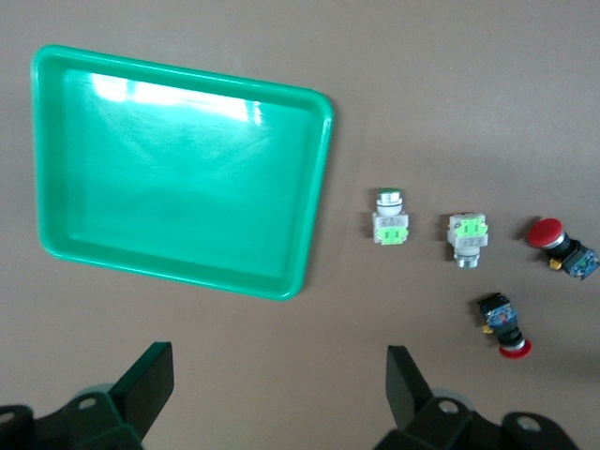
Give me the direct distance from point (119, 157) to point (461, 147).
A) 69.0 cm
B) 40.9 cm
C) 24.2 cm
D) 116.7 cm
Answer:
B
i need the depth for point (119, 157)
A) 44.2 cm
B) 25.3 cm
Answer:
A
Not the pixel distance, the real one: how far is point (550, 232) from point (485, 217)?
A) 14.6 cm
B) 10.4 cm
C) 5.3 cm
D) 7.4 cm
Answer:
D
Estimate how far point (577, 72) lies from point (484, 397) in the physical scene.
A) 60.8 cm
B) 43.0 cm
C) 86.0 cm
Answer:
B
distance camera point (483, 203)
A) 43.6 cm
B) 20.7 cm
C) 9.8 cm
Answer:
A
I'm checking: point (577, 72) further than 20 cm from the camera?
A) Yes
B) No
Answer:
A
